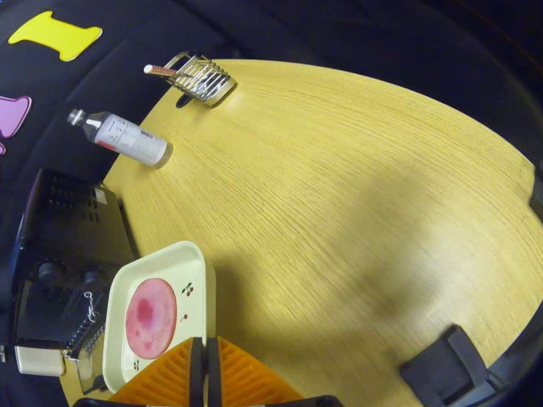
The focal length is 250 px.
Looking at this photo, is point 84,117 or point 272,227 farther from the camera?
point 84,117

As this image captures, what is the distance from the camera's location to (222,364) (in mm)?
94

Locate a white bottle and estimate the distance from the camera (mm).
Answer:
(126, 138), 345 mm

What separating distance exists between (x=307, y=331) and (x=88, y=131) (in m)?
0.427

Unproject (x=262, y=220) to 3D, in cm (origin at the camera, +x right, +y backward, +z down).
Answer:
(-0.9, -25.7, 2.0)

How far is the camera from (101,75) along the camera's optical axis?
0.522 metres

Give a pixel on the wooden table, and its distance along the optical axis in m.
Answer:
(344, 208), 0.212 m

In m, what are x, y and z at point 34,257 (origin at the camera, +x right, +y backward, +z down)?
(-0.271, -0.187, 0.062)

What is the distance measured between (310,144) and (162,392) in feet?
0.859

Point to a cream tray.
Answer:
[166, 260]

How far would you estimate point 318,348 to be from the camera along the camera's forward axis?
0.169m

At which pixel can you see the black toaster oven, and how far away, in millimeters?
(68, 253), 222 millimeters

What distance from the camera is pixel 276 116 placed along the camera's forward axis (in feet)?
0.992

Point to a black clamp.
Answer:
(444,366)

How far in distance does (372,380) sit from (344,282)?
9.6 centimetres

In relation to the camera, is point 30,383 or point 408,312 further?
point 30,383

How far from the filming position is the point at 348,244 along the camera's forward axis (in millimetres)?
197

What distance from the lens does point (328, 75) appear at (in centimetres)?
28.0

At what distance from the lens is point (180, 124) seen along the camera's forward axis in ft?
1.446

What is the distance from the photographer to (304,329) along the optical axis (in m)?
0.183

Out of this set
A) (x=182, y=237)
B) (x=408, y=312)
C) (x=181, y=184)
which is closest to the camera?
(x=408, y=312)

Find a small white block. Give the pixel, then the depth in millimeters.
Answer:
(38, 360), 317 millimeters

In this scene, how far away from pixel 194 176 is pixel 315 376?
1.047 ft
